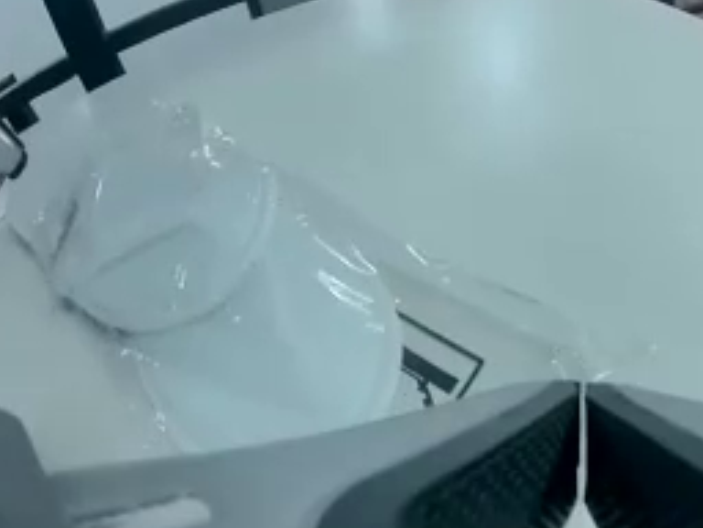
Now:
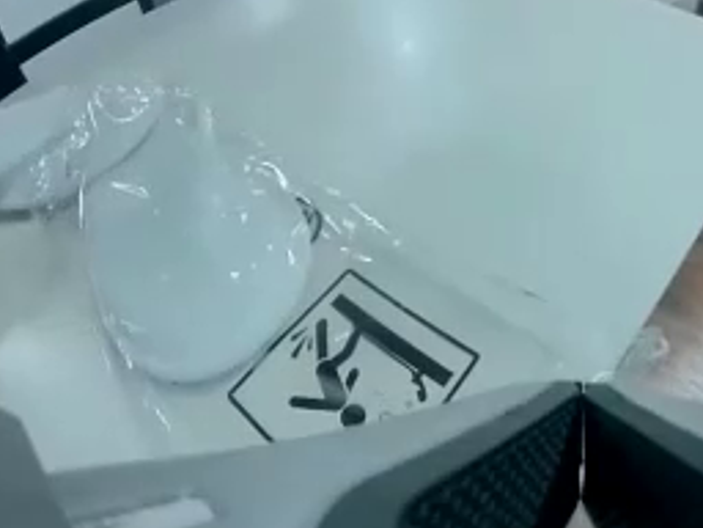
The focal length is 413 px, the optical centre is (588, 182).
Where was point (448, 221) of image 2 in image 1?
[584, 327]
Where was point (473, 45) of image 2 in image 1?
[602, 100]
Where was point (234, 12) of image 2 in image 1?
[333, 35]
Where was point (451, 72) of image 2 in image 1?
[580, 132]
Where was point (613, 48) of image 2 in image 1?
out of view
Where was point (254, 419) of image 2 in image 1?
out of view
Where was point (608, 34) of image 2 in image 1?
out of view
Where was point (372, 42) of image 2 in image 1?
[490, 85]
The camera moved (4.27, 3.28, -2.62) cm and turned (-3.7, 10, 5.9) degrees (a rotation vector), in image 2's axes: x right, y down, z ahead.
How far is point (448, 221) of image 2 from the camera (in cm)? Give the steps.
Match in image 1: (584, 327)
Lens distortion: small
With the camera's turn undone = (584, 327) rotated by (3.7, -10, -5.9) degrees = (526, 303)
Disparity in y = 303 - 221 = 82 px
Pixels from centre = 303 - 182 = 121 px
Depth = (focal length × move down - pixels from centre × move ahead) / disparity = (413 × 3.28 - 121 × (-2.62)) / 82 = (1354.64 - (-317.02)) / 82 = 1671.66 / 82 = 20.4 cm
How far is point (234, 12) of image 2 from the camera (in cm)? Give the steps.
Match in image 1: (333, 35)
Lens distortion: too large to triangulate
Depth by eye ≈ 32.9 cm
